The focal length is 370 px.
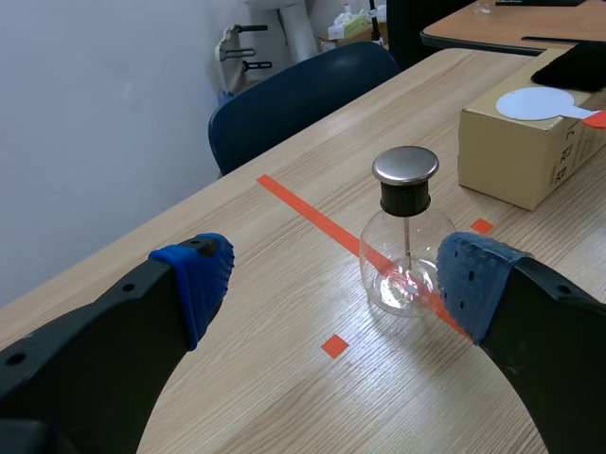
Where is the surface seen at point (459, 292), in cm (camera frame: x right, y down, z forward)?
(4.8, 1.8, 11.4)

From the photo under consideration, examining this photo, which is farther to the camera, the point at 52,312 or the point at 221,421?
the point at 52,312

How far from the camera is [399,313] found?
1.147 feet

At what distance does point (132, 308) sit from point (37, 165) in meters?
1.288

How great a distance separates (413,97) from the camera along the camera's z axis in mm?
671

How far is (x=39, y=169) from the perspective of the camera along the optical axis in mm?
1102

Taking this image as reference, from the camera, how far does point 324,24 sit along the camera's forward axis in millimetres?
2318

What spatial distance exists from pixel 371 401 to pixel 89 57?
55.42 inches

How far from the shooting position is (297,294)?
16.39 inches

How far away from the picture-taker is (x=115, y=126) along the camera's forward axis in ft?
4.259

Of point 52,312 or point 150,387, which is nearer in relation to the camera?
point 150,387

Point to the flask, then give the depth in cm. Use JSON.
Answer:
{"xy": [406, 237], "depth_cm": 30.9}

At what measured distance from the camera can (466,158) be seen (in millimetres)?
443

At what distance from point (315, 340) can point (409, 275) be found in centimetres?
11.6

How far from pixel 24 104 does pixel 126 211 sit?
450mm

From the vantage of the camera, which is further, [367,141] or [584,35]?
[584,35]

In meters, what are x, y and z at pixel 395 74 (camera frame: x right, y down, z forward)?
(0.185, -0.332, 0.763)

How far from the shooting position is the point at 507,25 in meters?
0.790
